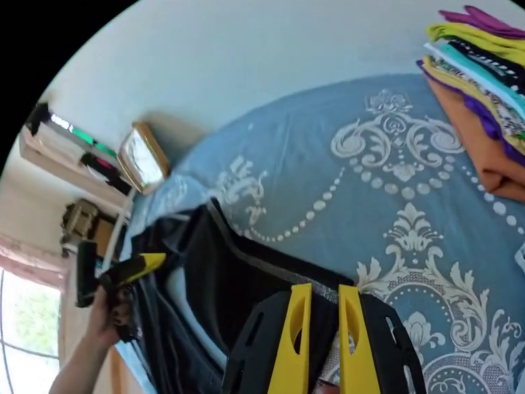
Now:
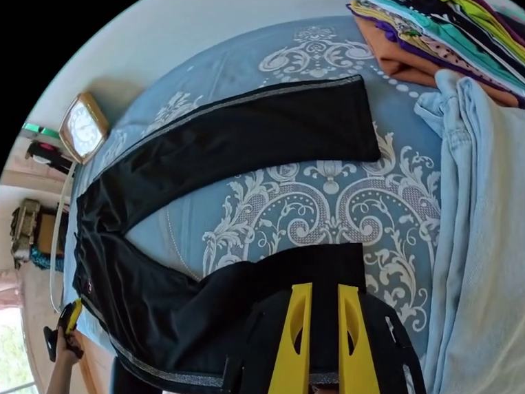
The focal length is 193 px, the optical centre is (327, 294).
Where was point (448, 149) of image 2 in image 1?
out of view
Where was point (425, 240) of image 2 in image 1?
out of view
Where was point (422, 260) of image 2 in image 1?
out of view
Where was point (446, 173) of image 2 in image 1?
out of view
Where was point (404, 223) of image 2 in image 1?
out of view
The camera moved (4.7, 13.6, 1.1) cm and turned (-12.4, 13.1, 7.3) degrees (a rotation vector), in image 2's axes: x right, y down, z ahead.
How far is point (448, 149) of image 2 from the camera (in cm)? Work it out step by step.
Match in image 1: out of view, so can't triangulate
Depth by eye ≈ 13.8 cm
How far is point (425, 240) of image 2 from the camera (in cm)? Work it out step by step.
Match in image 1: out of view, so can't triangulate
Depth by eye ≈ 19.0 cm
